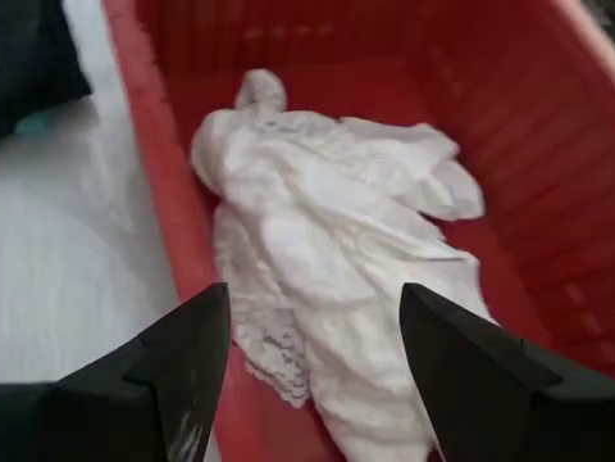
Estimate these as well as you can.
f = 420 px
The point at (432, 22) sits 56.1 centimeters from the camera.
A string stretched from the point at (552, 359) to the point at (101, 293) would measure 41.1 centimeters.
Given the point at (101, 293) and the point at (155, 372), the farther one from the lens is the point at (101, 293).
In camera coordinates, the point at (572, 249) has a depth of 46.1 centimeters.
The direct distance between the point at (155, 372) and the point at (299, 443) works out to 38.4 centimeters.
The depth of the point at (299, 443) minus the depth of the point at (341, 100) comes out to -16.9 centimeters.
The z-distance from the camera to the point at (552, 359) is 7.1 centimeters.
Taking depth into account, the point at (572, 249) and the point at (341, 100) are 32.3 centimeters apart.
